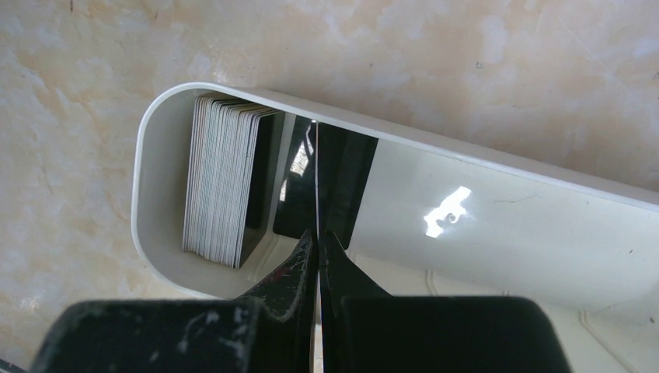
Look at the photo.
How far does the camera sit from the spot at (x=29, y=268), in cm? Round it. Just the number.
27
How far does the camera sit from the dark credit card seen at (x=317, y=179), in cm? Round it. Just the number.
22
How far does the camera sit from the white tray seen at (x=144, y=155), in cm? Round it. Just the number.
15
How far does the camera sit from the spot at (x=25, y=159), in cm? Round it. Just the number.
24
